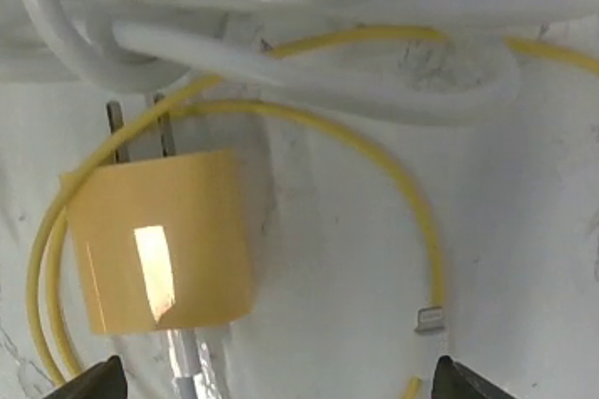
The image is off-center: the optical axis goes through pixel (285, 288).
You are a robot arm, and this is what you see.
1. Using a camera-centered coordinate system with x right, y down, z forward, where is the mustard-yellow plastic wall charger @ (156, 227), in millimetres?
-31, -14, 156
